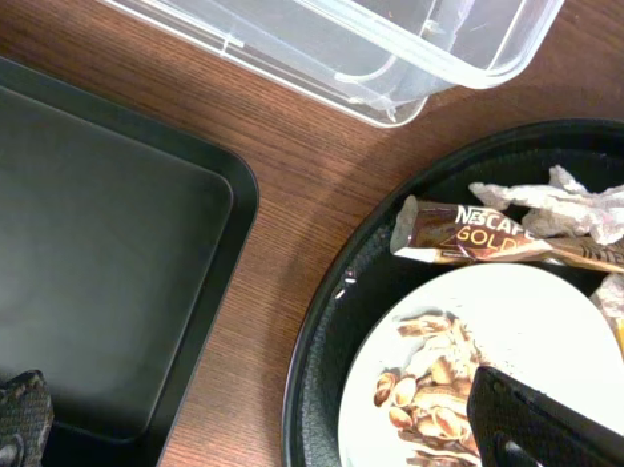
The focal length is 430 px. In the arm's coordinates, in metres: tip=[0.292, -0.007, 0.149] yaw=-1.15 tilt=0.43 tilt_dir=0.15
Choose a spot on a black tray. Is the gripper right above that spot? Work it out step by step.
Black tray: pixel (606, 151)
Going straight down, the gripper lands at: (228, 288)
Error right in the picture ≈ 0.244 m
Error up in the picture ≈ 0.087 m
Picture right, in the arm's axes = (cos(yaw), sin(yaw)) = (cos(-1.15), sin(-1.15)) = (0.408, -0.913)
Picture up, in the arm's axes = (-sin(yaw), cos(yaw)) = (0.913, 0.408)
Move = error right * picture right + error up * picture up = 0.244 * (0.408, -0.913) + 0.087 * (0.913, 0.408) = (0.179, -0.187) m
Target = tip + move = (0.292, -0.007) + (0.179, -0.187) = (0.471, -0.194) m
Distance to move = sqrt(0.179^2 + (-0.187)^2) = 0.259 m
Lined up (within 0.02 m)? 0.259 >= 0.02, so no
